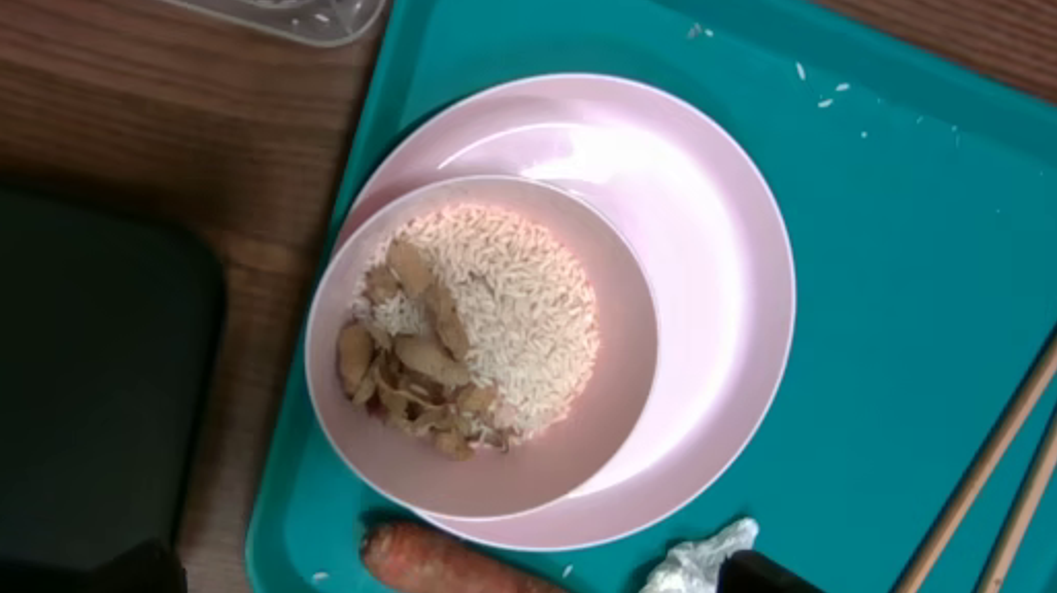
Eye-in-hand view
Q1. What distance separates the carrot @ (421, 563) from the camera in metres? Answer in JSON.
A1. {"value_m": 0.266}

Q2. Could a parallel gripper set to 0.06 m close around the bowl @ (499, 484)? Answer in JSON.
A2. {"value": false}

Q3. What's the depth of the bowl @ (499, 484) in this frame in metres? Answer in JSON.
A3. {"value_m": 0.251}

